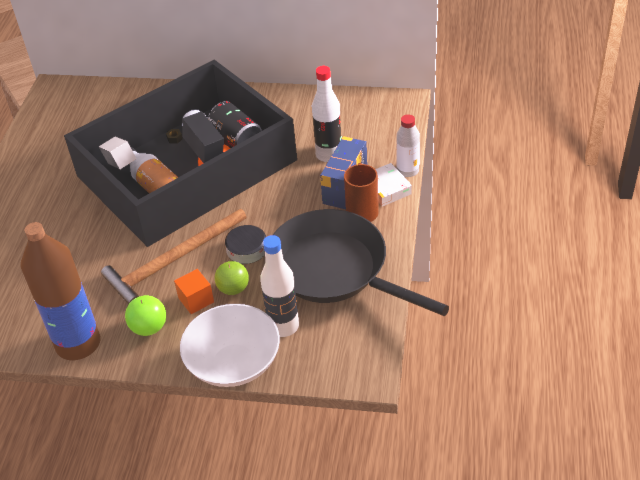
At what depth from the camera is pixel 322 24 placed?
7.418 feet

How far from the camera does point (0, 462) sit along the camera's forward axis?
251.8 centimetres

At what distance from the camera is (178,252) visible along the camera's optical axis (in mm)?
1994

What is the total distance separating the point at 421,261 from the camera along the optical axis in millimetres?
2795

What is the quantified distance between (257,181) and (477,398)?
0.878 m

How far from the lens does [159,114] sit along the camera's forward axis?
2.250 meters

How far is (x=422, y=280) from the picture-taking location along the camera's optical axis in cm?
285.3

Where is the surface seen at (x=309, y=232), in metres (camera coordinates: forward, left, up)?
(2.028, 0.022, 0.016)

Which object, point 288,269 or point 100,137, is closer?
point 288,269

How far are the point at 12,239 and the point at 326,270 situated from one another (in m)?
0.682

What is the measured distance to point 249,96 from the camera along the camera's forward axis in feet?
7.223

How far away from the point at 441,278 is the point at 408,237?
2.863ft

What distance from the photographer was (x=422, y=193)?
102.45 inches

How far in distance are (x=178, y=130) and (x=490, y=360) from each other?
1.051 m

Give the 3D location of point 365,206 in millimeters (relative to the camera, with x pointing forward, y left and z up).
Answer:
(2013, -94, 69)

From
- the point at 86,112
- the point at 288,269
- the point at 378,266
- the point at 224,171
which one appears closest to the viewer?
the point at 288,269

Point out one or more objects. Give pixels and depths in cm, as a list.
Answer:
- mug (362, 191): 198.1 cm

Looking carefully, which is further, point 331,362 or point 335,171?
point 335,171
